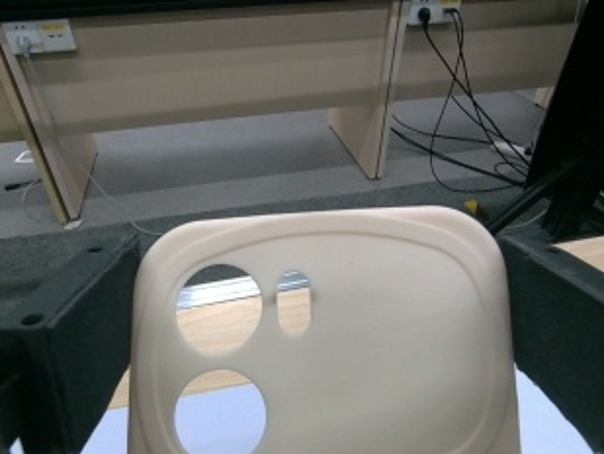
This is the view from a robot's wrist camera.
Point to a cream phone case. (376, 335)
